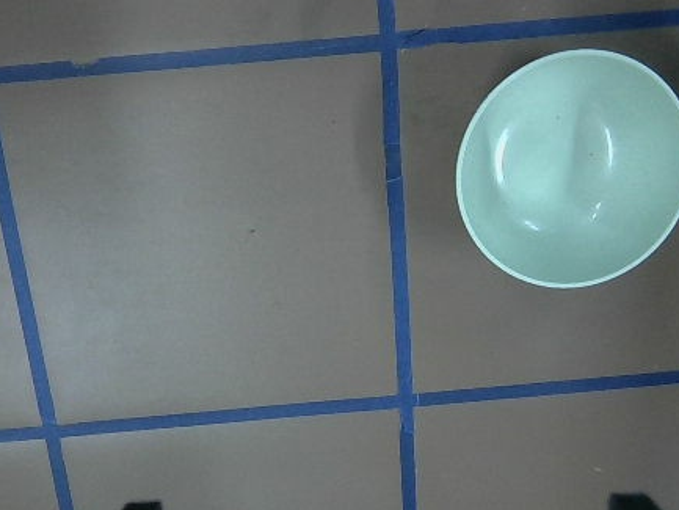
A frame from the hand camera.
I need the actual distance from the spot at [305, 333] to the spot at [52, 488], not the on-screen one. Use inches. 8.4 inches
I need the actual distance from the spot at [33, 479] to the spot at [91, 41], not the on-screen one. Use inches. 12.0 inches
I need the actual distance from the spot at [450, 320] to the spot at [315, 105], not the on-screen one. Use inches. 6.6 inches
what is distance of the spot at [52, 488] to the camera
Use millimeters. 514 millimeters
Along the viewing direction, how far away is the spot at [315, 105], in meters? 0.449 meters
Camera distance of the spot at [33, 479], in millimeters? 511 millimeters
